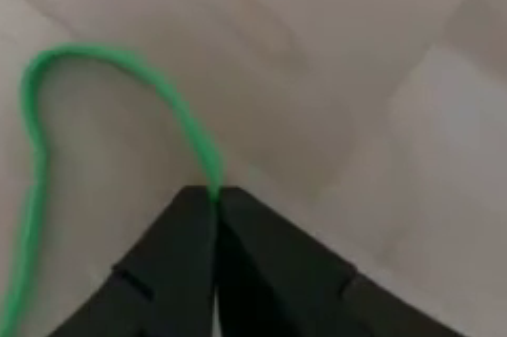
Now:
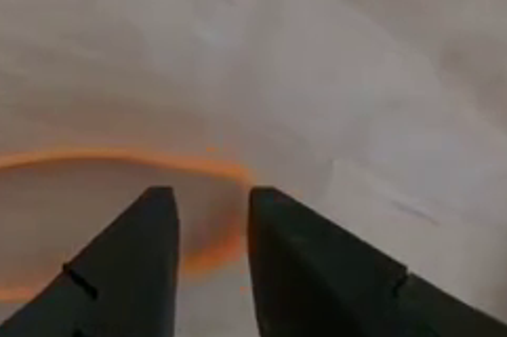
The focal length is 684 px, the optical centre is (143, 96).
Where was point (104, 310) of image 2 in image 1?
on the gripper
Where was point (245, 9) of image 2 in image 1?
out of view
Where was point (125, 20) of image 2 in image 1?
out of view
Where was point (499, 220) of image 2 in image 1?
out of view
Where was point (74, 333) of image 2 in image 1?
on the gripper
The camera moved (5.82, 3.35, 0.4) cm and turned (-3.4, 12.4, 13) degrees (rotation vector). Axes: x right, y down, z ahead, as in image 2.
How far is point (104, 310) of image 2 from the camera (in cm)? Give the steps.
In image 1: it moves with the camera, so can't triangulate
Depth: about 6.5 cm
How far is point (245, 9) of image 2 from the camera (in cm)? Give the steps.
In image 1: out of view, so can't triangulate
Depth: about 11.6 cm
